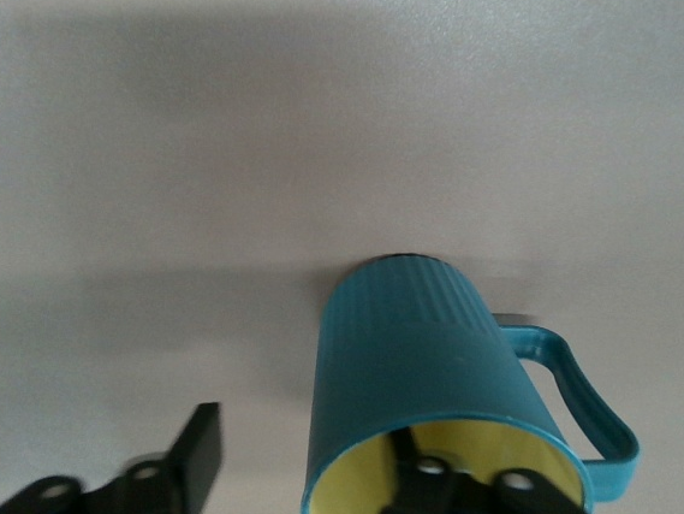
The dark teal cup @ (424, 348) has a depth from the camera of 5.6 inches.
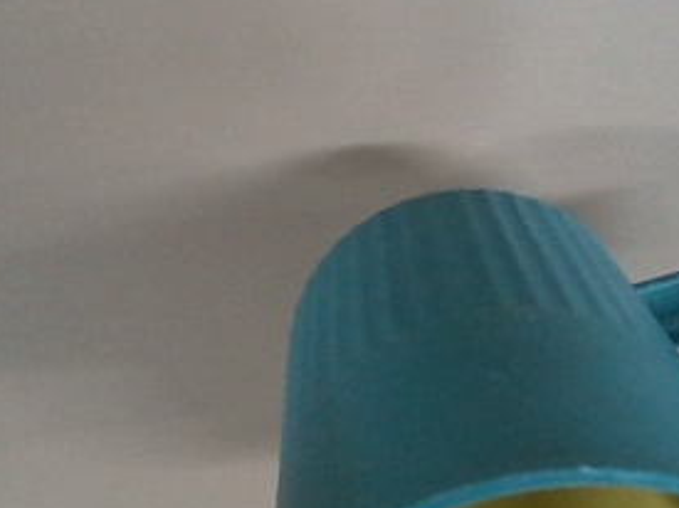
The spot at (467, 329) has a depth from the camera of 6.4 inches.
